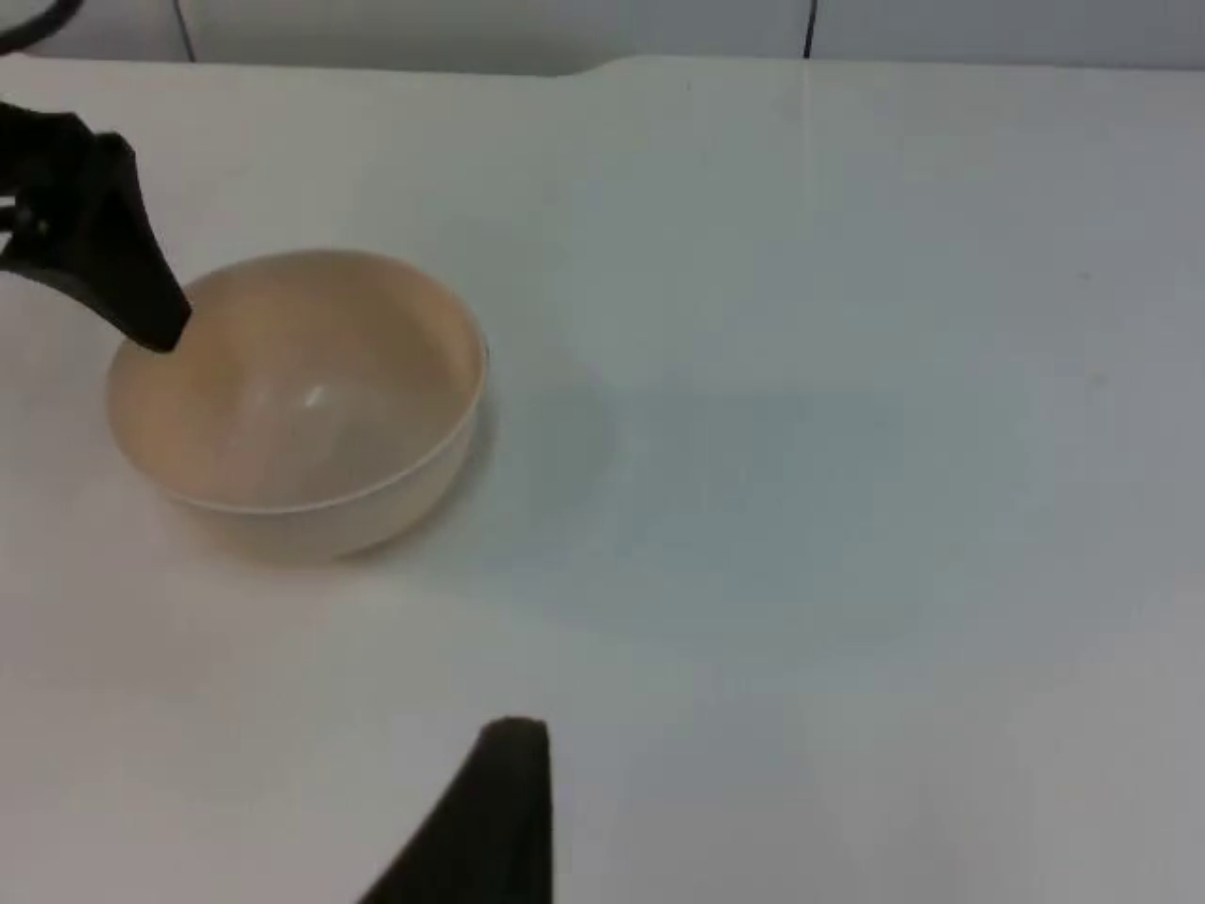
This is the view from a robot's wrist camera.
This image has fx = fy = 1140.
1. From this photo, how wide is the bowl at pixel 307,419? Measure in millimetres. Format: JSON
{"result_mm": 139}
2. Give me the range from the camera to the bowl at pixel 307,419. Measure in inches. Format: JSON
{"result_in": 20.6}
